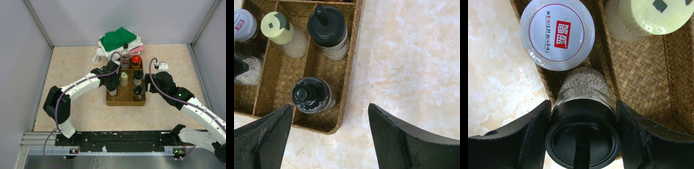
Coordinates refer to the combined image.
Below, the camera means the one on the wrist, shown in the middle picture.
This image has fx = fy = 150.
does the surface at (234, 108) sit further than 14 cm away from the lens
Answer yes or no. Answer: yes
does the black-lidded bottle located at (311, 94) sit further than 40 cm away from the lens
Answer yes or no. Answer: no
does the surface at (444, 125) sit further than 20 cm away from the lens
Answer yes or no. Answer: yes
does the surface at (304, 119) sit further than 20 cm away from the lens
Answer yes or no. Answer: yes
